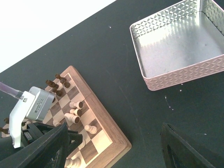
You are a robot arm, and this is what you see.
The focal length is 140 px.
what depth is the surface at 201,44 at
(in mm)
286 mm from the camera.
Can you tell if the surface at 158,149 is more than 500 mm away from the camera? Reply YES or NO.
NO
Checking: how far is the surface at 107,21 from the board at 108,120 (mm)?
That's roughly 370 mm.
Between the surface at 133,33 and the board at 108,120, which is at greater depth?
My answer is the surface at 133,33.
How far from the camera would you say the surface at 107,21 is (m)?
0.487 m from the camera.
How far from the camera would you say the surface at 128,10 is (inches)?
It's roughly 18.2 in from the lens.
